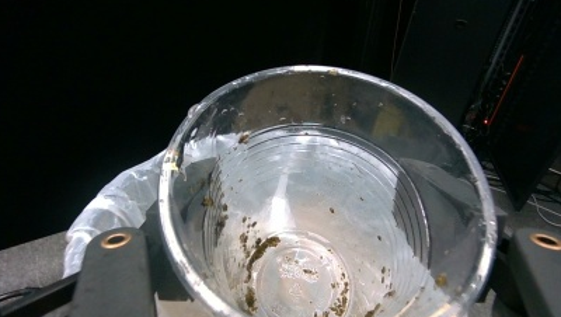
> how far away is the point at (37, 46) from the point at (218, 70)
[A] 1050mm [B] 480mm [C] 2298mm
[B]
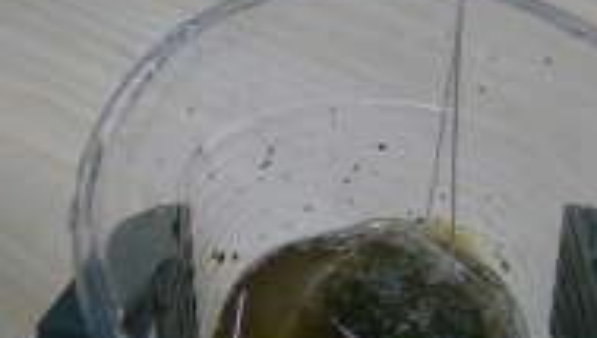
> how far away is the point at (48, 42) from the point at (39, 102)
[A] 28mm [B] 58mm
[A]
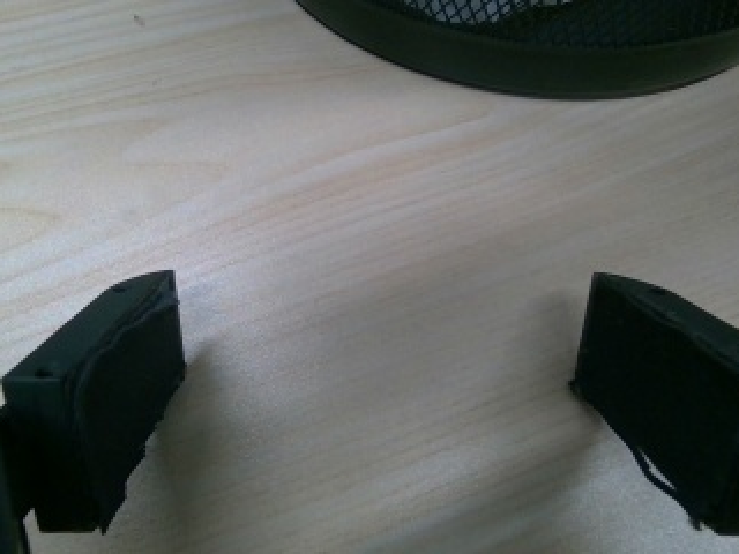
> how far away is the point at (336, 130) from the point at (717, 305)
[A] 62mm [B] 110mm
[B]
